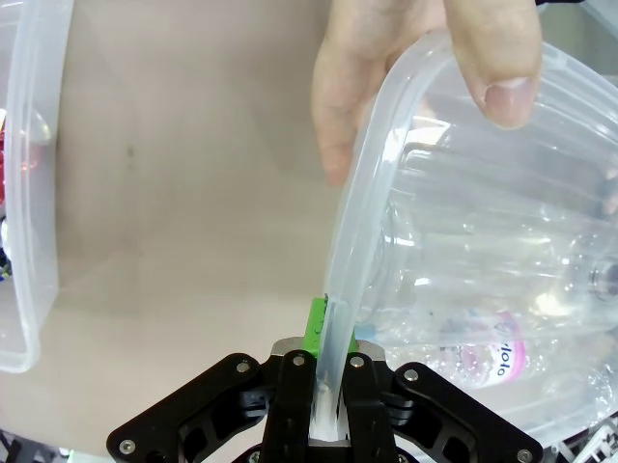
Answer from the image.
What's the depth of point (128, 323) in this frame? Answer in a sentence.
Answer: The depth of point (128, 323) is 30.9 centimeters.
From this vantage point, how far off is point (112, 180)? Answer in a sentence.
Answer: The estimated depth of point (112, 180) from the camera is 26.3 centimeters.
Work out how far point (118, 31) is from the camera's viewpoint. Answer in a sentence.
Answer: The z-distance from the camera to point (118, 31) is 22.1 centimeters.
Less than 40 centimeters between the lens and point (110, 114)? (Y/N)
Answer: Y
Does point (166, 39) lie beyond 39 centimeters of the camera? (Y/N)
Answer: N
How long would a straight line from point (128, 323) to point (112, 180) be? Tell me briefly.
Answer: Straight-line distance, point (128, 323) to point (112, 180): 14.2 centimeters.
